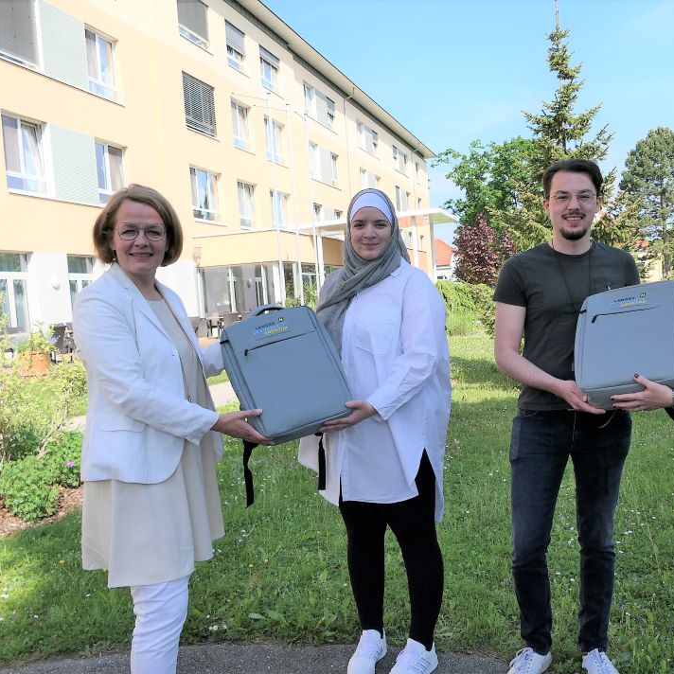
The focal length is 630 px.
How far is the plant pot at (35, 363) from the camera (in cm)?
606.2
